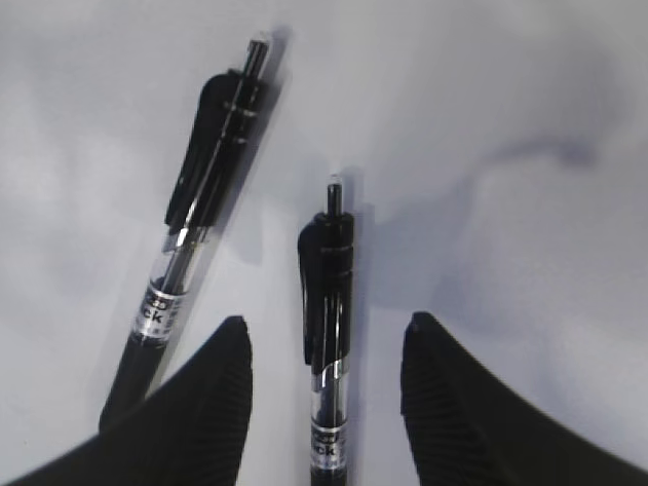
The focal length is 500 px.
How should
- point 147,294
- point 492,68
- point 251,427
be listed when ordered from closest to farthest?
1. point 492,68
2. point 147,294
3. point 251,427

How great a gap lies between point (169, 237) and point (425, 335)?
3.15 inches

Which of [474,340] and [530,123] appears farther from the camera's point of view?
[474,340]

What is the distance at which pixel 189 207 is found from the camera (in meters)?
0.141

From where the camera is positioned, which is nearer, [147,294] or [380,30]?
[380,30]

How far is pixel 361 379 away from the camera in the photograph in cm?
16.3

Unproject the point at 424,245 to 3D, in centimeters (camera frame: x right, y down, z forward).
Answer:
(2.9, 0.1, 14.6)

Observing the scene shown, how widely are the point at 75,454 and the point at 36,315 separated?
0.118m

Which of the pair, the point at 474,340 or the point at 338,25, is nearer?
the point at 338,25

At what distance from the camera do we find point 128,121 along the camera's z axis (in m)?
0.144

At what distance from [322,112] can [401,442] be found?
109mm

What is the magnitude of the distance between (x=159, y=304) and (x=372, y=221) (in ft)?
0.220

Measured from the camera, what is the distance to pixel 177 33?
0.134m

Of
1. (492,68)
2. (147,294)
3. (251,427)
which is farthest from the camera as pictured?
(251,427)

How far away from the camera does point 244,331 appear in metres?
0.108

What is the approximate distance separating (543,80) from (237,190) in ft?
0.288

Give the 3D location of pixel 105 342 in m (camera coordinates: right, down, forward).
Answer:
(-0.072, 0.033, 0.169)

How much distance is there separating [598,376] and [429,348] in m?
0.086

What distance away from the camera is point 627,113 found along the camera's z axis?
12.9 centimetres

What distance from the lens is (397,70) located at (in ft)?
0.431

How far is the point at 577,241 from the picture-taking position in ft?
0.463

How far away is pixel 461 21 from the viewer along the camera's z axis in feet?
0.414

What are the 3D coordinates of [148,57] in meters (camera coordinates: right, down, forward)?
(-0.048, -0.051, 0.137)
